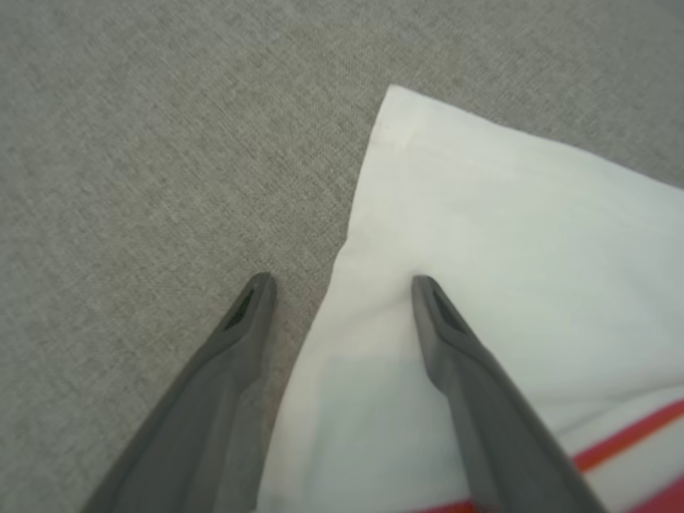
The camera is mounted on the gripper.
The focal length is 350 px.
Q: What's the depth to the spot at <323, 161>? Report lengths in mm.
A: 110 millimeters.
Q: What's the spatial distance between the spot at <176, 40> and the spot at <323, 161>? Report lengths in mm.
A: 71 millimeters.
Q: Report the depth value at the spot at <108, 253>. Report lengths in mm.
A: 100 millimeters.
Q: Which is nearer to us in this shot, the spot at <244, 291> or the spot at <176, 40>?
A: The spot at <244, 291>.
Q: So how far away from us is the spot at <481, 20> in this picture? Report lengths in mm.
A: 133 millimeters.
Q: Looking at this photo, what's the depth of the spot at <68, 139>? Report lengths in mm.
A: 109 millimeters.
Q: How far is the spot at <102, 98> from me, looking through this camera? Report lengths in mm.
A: 113 millimeters.
